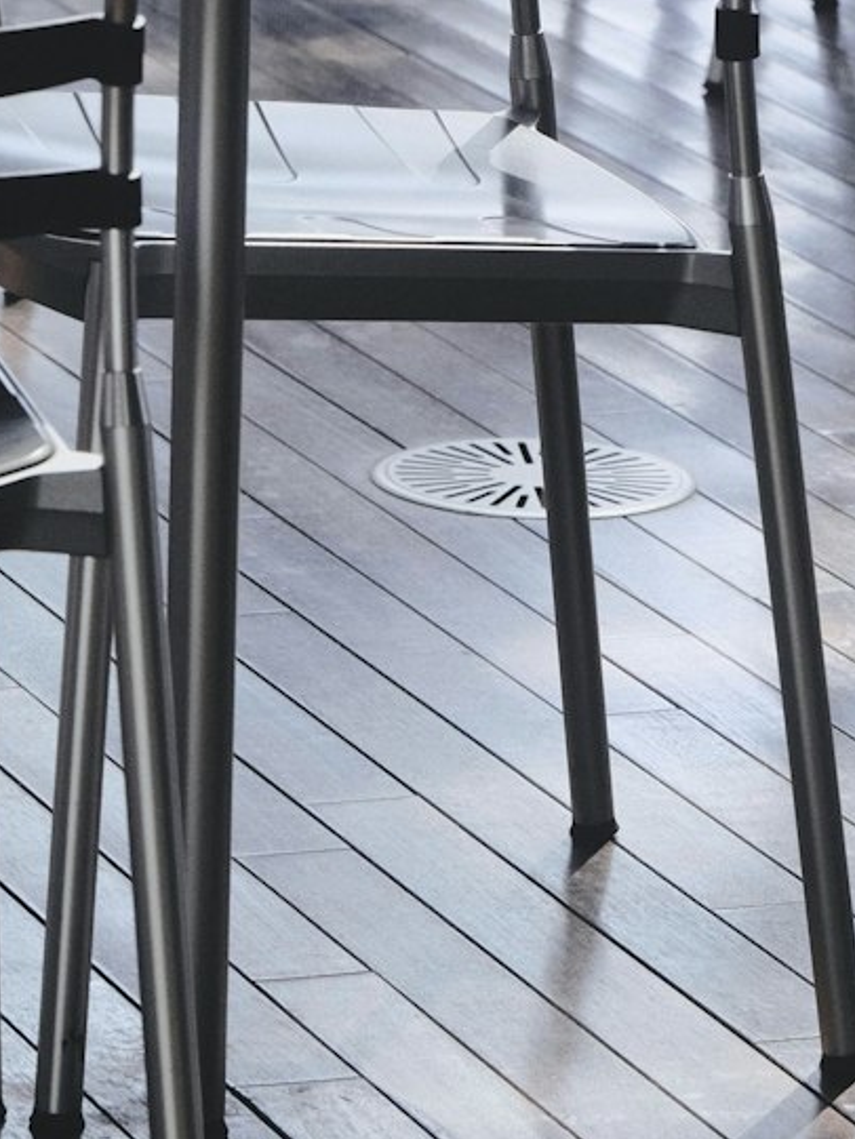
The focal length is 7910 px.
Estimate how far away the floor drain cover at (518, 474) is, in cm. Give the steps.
Opposite edges: (372, 476), (692, 482)
True span ≈ 25.4 cm
Apparent span = sqrt((692 - 372)^2 + (482 - 476)^2) = 320 px
Depth = focal length * true span / apparent span = 7910 * 25.4 / 320 = 627.9 cm
